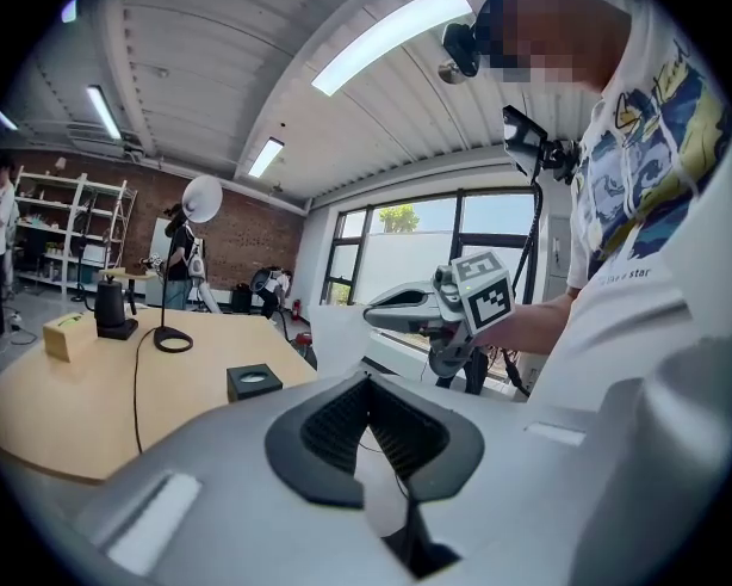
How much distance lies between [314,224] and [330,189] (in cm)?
95.1

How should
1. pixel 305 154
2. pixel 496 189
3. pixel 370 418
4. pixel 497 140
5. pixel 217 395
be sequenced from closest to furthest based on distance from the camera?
pixel 370 418
pixel 217 395
pixel 497 140
pixel 496 189
pixel 305 154

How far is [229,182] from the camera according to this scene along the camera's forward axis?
280.3cm

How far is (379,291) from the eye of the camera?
2927 mm

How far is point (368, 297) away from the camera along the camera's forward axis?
121.05 inches

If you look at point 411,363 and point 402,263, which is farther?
point 402,263

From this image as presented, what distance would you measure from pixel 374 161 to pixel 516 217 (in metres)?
2.068

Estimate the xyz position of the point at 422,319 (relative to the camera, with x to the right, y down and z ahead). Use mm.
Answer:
(70, 33, 215)

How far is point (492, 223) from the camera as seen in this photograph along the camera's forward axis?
5.948ft

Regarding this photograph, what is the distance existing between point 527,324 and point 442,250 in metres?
2.248

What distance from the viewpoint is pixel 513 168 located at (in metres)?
1.368

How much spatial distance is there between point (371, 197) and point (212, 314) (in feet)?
9.498

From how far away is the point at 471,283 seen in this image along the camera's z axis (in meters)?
0.186

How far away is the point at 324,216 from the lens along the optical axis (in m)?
3.750

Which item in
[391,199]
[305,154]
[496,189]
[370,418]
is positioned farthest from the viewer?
[391,199]

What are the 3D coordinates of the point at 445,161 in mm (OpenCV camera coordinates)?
(986, -1626, 1820)

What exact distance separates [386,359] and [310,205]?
3.904 m

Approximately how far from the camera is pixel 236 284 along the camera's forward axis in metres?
3.497

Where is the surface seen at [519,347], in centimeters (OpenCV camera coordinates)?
(24.7, 9.1, 23.4)

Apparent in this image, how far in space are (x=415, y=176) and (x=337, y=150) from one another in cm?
117.4

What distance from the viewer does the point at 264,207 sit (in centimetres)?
360.2

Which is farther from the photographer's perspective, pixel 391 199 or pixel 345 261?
pixel 345 261

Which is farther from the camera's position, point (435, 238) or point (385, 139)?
point (435, 238)
